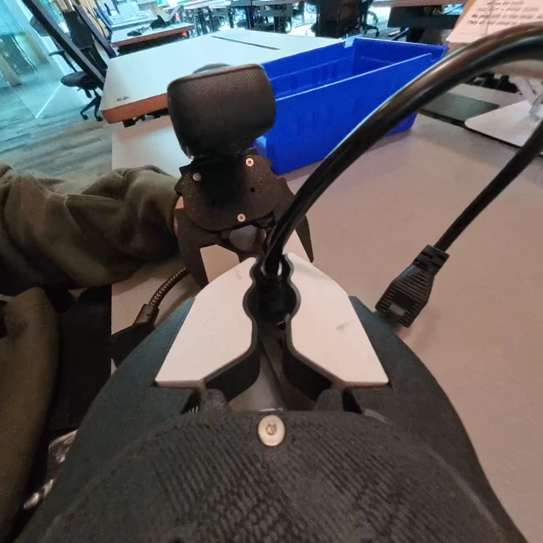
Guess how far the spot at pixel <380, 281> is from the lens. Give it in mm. Roughly 222 mm from the viewpoint.
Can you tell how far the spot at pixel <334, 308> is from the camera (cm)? Around 8.9 cm.
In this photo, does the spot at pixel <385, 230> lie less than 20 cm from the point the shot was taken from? No.
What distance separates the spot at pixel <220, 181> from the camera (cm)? 16.9 cm.
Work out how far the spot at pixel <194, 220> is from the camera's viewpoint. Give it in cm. Close to 16.5 cm.
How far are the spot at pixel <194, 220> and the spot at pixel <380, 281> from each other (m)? About 0.178 m.
